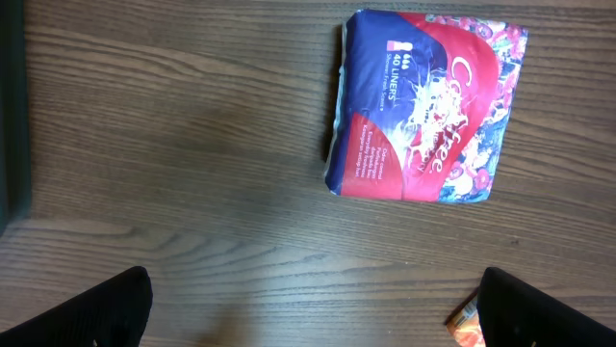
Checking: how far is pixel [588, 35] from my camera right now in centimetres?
The camera is 26.4 cm from pixel [588, 35].
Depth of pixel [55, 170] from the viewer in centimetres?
Somewhere near 27.5 cm.
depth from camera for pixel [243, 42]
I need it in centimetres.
Roughly 25.5 cm from the viewpoint.
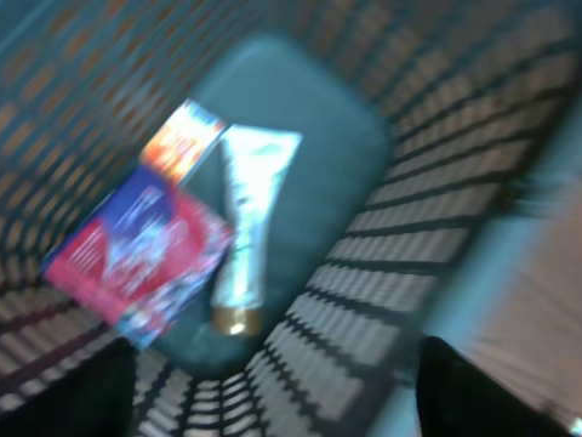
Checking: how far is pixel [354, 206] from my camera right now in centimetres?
The camera is 45.2 cm from pixel [354, 206].
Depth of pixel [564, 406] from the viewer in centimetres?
Somewhere near 49.7 cm.
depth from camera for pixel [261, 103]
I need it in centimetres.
Roughly 45.3 cm from the viewpoint.
